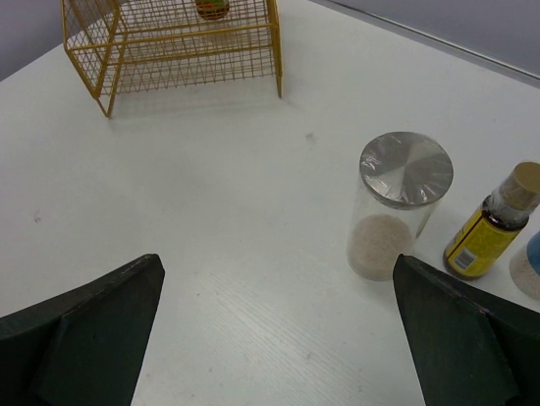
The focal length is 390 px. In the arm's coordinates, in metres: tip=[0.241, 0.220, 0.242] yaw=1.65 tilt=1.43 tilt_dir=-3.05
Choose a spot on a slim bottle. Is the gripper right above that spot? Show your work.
Slim bottle: pixel (502, 216)
Spot straight below the gripper: (295, 374)
Offset right in the image: about 0.168 m
Offset up in the image: about 0.095 m
Image right, in the arm's axes = (cos(yaw), sin(yaw)) = (cos(1.65), sin(1.65)) = (-0.079, 0.997)
Image up, in the arm's axes = (-sin(yaw), cos(yaw)) = (-0.997, -0.079)
Move = offset right * image right + offset up * image up = 0.168 * (-0.079, 0.997) + 0.095 * (-0.997, -0.079) = (-0.108, 0.160) m
New position = tip + move = (0.241, 0.220) + (-0.108, 0.160) = (0.133, 0.380) m
Distance to move = sqrt((-0.108)^2 + 0.160^2) = 0.193 m
Lined up (within 0.02 m)? 0.193 >= 0.02, so no
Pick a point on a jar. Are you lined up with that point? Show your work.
Jar: pixel (406, 170)
Spot straight below the gripper: (295, 374)
Offset right in the image: about 0.089 m
Offset up in the image: about 0.113 m
Image right, in the arm's axes = (cos(yaw), sin(yaw)) = (cos(1.65), sin(1.65)) = (-0.079, 0.997)
Image up, in the arm's axes = (-sin(yaw), cos(yaw)) = (-0.997, -0.079)
Move = offset right * image right + offset up * image up = 0.089 * (-0.079, 0.997) + 0.113 * (-0.997, -0.079) = (-0.120, 0.080) m
New position = tip + move = (0.241, 0.220) + (-0.120, 0.080) = (0.121, 0.300) m
Distance to move = sqrt((-0.120)^2 + 0.080^2) = 0.144 m
Lined up (within 0.02 m)? 0.144 >= 0.02, so no
